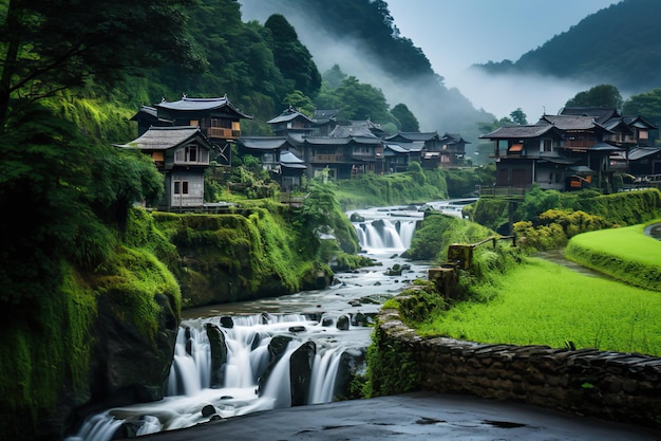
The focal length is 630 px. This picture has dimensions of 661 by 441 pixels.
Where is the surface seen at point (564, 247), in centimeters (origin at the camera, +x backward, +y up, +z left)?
(-3612, -156, -1332)

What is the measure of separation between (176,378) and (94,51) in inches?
440

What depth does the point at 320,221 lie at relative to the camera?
39.0m

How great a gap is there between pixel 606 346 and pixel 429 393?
3.26m

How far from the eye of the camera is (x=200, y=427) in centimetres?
1065

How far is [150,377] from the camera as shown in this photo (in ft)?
64.8

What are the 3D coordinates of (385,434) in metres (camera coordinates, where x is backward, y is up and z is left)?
(-8.70, -2.92, -0.76)

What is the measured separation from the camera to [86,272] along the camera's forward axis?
19.1m

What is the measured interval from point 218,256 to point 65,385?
15731 mm

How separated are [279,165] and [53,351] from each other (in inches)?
1714

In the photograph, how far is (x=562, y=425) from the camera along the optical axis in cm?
866

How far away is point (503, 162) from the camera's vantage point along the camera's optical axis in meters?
56.0

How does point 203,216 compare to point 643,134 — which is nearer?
point 203,216

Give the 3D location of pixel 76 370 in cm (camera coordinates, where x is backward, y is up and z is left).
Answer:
(-1694, -400, 678)

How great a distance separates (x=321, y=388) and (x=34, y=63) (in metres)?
13.0

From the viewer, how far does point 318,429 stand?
9258mm

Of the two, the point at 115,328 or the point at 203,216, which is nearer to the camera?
the point at 115,328

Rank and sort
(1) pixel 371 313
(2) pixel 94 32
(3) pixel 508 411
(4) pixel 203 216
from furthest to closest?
(4) pixel 203 216
(1) pixel 371 313
(2) pixel 94 32
(3) pixel 508 411

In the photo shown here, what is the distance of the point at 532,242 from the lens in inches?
1372

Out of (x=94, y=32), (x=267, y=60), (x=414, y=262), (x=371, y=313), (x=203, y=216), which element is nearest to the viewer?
(x=94, y=32)

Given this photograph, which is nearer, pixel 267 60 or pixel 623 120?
pixel 623 120

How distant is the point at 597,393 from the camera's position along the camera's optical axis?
29.4ft

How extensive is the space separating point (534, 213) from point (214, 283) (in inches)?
1044
